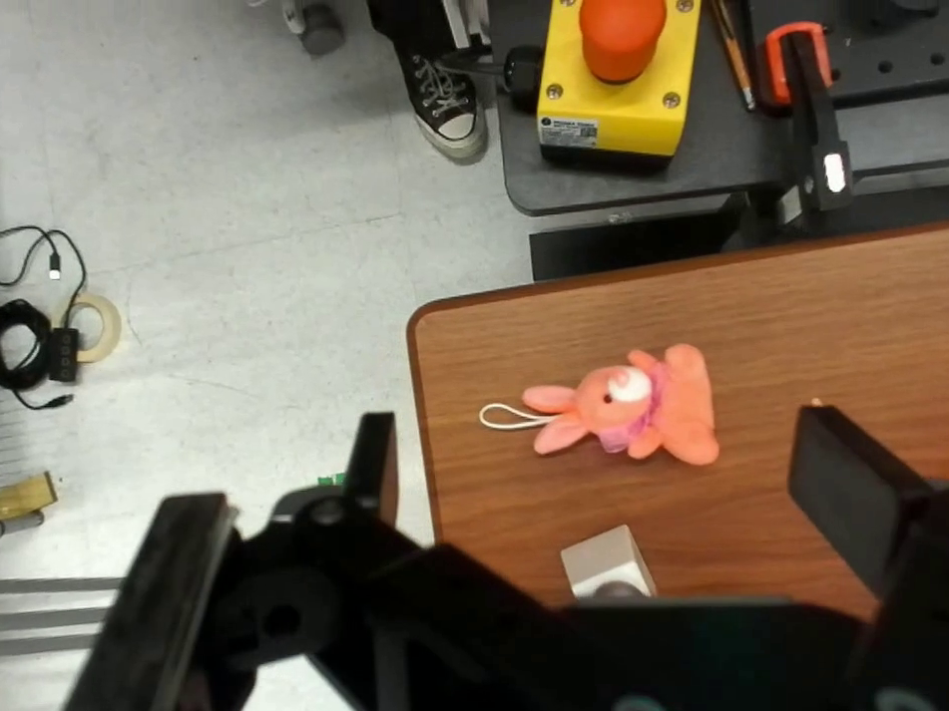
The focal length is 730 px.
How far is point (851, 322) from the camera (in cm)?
35.0
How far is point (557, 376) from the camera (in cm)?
36.9
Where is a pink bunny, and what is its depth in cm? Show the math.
Pixel: (638, 405)
Edges: (550, 422), (711, 402)
Size in pixels = sqrt((711 - 550)^2 + (422 - 402)^2) = 162 px
Actual size ≈ 7.5 cm
Depth = focal length * actual size / size in pixels = 730 * 7.5 / 162 = 33.8 cm
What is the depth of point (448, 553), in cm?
9.7
